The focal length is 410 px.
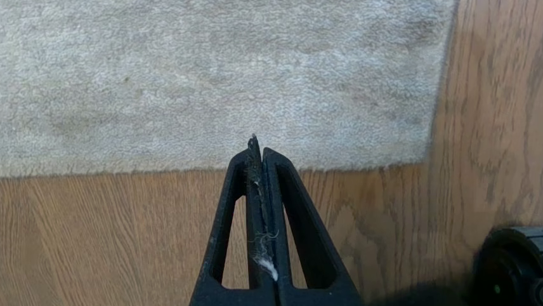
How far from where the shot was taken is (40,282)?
54.1 centimetres

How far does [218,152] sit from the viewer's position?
0.478 metres

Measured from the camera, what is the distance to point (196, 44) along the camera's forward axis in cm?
43.5

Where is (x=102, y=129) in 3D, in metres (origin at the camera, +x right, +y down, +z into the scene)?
(-0.195, -0.027, 0.458)

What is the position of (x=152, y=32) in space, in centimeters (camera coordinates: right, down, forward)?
(-12.5, -12.5, 42.6)

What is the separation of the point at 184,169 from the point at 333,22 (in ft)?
0.755

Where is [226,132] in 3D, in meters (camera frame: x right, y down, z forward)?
(-0.052, -0.023, 0.470)

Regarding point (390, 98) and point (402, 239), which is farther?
point (402, 239)

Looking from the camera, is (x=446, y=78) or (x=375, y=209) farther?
(x=375, y=209)

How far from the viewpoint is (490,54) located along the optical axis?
474 millimetres

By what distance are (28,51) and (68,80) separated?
50 millimetres

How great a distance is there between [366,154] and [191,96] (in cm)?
20.5

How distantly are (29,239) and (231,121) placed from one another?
32.3cm

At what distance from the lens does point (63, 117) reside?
45.0cm

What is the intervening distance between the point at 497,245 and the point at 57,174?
0.547 m

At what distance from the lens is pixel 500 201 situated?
54.3 cm

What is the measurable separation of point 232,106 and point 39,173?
0.251 metres

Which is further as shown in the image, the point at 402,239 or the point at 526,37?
the point at 402,239

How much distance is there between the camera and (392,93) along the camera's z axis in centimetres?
45.9

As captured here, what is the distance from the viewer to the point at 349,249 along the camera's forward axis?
1.826ft

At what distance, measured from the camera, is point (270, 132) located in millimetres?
471
